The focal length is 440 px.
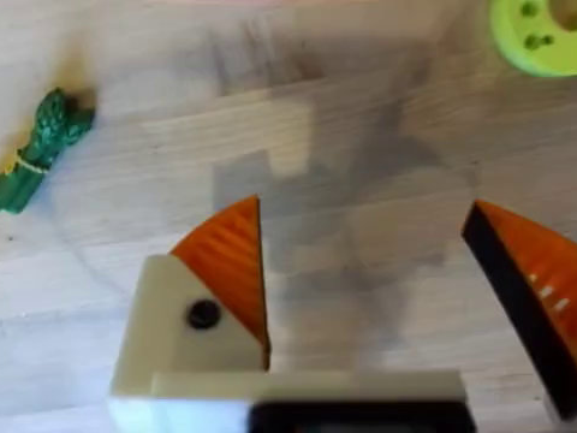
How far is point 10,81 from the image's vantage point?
29.6 cm

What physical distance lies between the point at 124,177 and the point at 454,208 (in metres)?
0.238

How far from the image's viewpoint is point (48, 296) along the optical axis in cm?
31.7

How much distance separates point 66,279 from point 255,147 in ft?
0.562

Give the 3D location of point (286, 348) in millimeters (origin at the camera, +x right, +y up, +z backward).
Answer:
(-2, -100, -330)

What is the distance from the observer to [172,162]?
309 mm

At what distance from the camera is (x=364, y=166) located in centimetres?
31.4

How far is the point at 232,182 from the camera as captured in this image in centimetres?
31.2

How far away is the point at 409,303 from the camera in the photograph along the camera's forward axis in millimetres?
330

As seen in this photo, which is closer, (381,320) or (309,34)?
(309,34)

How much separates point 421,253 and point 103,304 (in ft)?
0.781

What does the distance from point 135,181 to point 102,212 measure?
34mm

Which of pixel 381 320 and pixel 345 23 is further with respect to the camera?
pixel 381 320

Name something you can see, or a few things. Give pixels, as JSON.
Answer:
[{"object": "vegetable", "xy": [35, 152]}]

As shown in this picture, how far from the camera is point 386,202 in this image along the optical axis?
1.045ft

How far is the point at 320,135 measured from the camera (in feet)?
1.018

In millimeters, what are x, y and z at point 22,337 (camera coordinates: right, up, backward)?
(-203, -92, -320)
